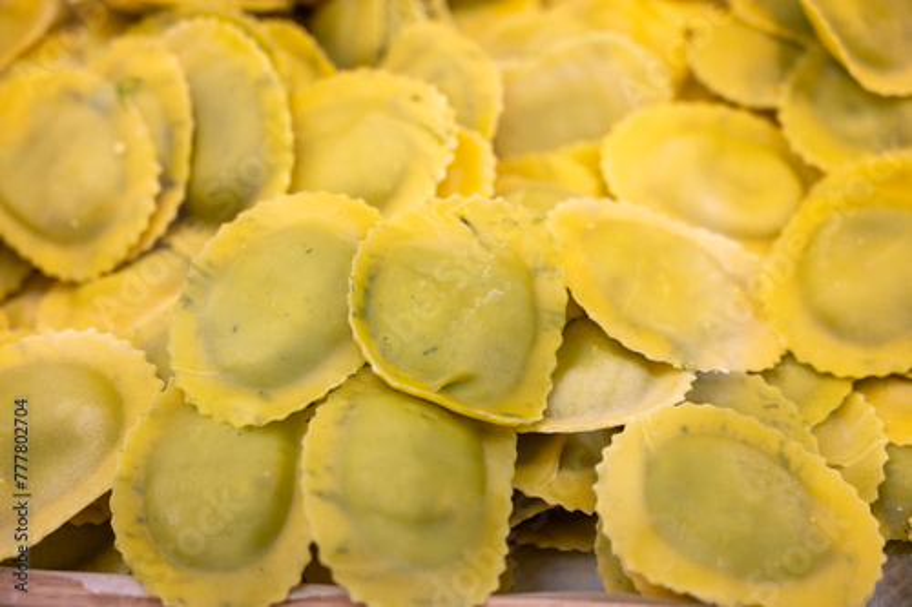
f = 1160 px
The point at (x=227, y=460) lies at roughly 24 centimeters from the camera.
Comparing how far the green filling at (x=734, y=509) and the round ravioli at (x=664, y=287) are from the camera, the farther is the round ravioli.
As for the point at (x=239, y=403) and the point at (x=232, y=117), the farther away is the point at (x=232, y=117).
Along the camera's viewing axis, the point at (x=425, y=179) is 29 centimeters out.
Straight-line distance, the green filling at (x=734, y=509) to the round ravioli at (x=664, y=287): 6 centimeters.
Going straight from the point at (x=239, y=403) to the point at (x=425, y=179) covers 8 centimeters.
